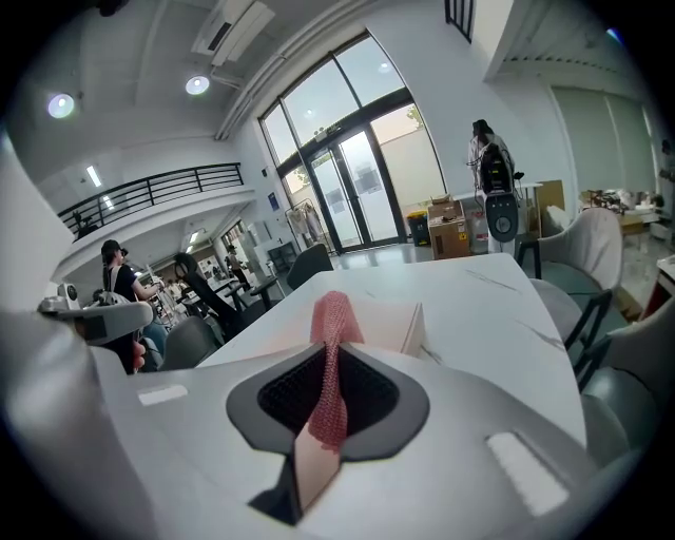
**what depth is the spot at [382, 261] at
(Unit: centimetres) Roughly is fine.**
About 258 centimetres from the camera.

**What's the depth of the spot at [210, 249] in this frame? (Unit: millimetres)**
Roughly 5475 millimetres from the viewpoint.

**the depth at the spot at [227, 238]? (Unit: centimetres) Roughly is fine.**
About 539 centimetres.

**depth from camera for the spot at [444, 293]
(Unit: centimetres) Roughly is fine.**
The depth is 28 centimetres.

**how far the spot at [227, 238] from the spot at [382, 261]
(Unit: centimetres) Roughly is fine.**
Just about 570 centimetres.

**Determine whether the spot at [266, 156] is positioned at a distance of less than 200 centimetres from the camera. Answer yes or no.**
no

